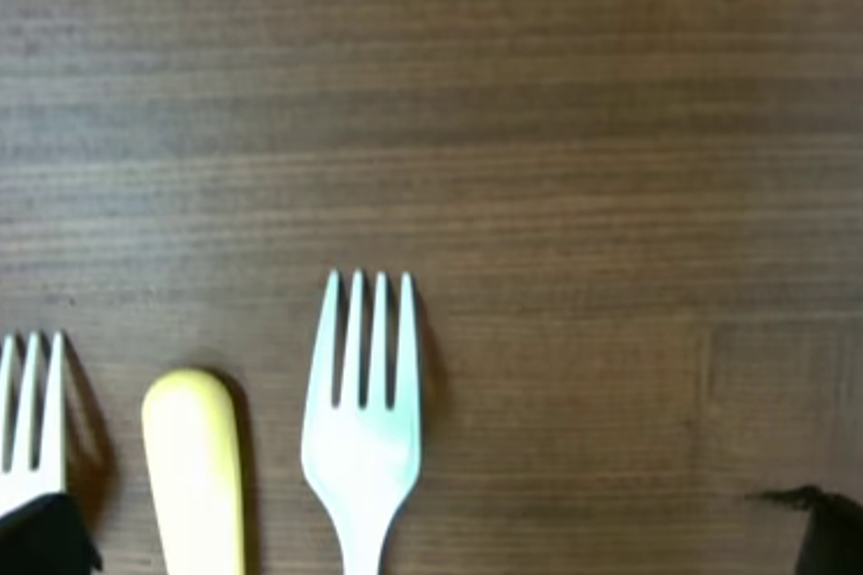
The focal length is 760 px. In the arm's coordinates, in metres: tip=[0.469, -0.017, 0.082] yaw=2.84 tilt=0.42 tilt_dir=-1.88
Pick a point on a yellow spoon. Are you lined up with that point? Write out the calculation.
Yellow spoon: at (186, 402)
Where the gripper would land: (442, 385)
Gap right in the picture ≈ -0.062 m
Gap up in the picture ≈ -0.003 m
Picture right, in the arm's axes = (cos(yaw), sin(yaw)) = (cos(2.84), sin(2.84)) = (-0.955, 0.297)
Picture up, in the arm's axes = (-sin(yaw), cos(yaw)) = (-0.297, -0.955)
Move = gap right · picture right + gap up · picture up = -0.062 · (-0.955, 0.297) + (-0.003) · (-0.297, -0.955) = (0.060, -0.016) m
New position = tip + move = (0.469, -0.017) + (0.060, -0.016) = (0.529, -0.033) m
Distance to move = √(0.060² + (-0.016)²) = 0.062 m
Lined up (within 0.02 m)? 0.062 ≥ 0.02, so no
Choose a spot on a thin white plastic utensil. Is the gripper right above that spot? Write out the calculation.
Thin white plastic utensil: at (363, 437)
Where the gripper would land: (442, 385)
Gap right in the picture ≈ -0.020 m
Gap up in the picture ≈ -0.011 m
Picture right, in the arm's axes = (cos(yaw), sin(yaw)) = (cos(2.84), sin(2.84)) = (-0.955, 0.297)
Picture up, in the arm's axes = (-sin(yaw), cos(yaw)) = (-0.297, -0.955)
Move = gap right · picture right + gap up · picture up = -0.020 · (-0.955, 0.297) + (-0.011) · (-0.297, -0.955) = (0.022, 0.005) m
New position = tip + move = (0.469, -0.017) + (0.022, 0.005) = (0.491, -0.012) m
Distance to move = √(0.022² + 0.005²) = 0.023 m
Lined up (within 0.02 m)? 0.023 ≥ 0.02, so no
